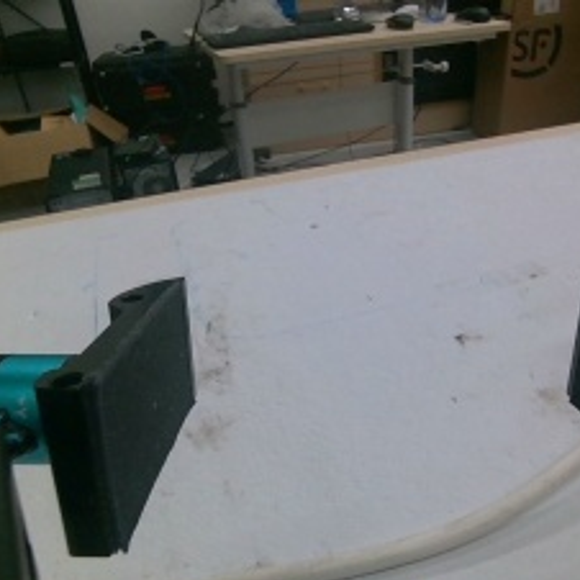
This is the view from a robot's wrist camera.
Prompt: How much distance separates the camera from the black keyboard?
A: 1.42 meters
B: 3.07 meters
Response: A

